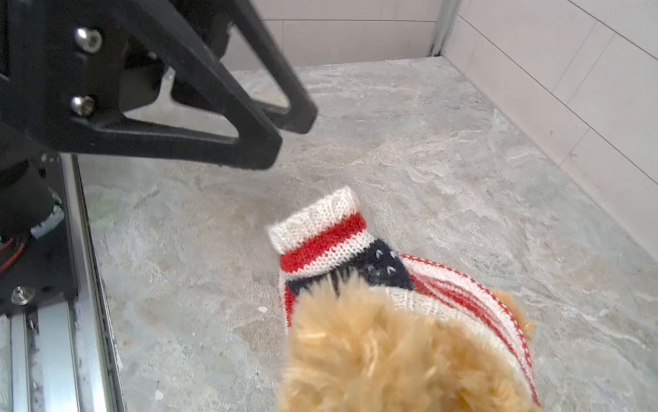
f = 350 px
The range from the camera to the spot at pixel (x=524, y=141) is 64.5 centimeters.
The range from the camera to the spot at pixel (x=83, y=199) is 44.0 centimeters.
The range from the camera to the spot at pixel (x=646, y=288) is 44.7 centimeters.
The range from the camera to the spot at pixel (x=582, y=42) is 57.6 centimeters.
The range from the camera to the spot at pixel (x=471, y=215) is 49.8 centimeters.
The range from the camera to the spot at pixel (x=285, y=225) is 14.8 centimeters.
